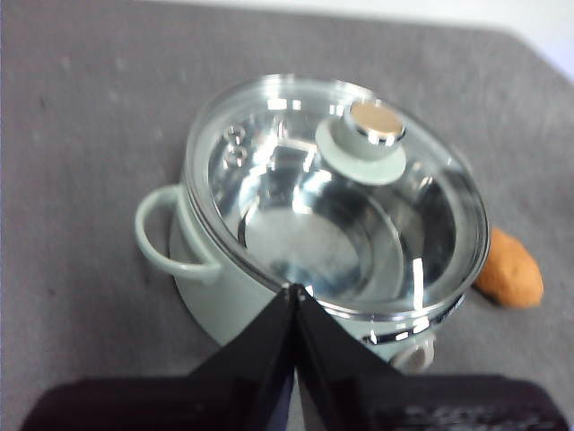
Is the lid near 314,193 leftward or rightward of the gripper?
a. left
b. right
b.
Figure out whether the orange-brown potato near 511,277 lies left or right of the hand.
a. left
b. right
b.
Along the approach direction, how far must the gripper still advance to reach the orange-brown potato near 511,277?
a. 20.4 inches
b. 10.8 inches
b.
Looking at this photo, what's the depth of the lid near 314,193?
a. 30.0 inches
b. 96.9 inches
c. 16.7 inches
d. 53.9 inches
c.
